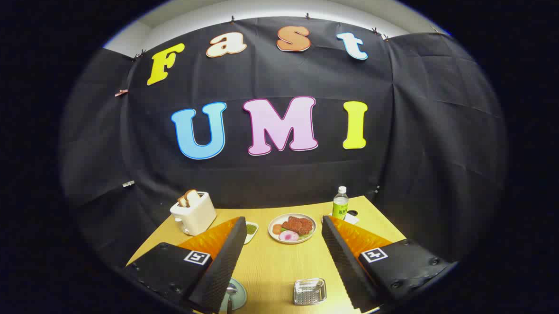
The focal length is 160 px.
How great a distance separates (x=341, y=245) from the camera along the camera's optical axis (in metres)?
0.083

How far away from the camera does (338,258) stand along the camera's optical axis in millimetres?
82

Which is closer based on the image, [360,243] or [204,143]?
[360,243]

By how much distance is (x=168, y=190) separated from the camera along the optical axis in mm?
834

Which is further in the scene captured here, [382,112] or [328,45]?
[382,112]

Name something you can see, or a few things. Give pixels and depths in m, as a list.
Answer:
- yellow wooden table (271, 266): 0.396 m

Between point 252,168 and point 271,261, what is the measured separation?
53.5 cm

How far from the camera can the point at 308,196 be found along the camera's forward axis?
2.865ft

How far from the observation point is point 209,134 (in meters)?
0.757

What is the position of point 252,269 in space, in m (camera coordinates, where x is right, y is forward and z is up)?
(-0.094, 0.377, -0.430)

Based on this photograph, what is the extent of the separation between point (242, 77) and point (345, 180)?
0.894 m

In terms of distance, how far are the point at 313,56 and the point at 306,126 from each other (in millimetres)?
480

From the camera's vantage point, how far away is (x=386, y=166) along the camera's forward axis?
0.886m

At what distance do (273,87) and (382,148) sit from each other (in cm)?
78.6

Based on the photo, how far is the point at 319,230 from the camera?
1.927ft

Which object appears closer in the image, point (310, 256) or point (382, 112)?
point (310, 256)

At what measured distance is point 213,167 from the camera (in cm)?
80.0

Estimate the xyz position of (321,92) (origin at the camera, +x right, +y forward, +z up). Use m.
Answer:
(0.220, 0.740, 0.396)
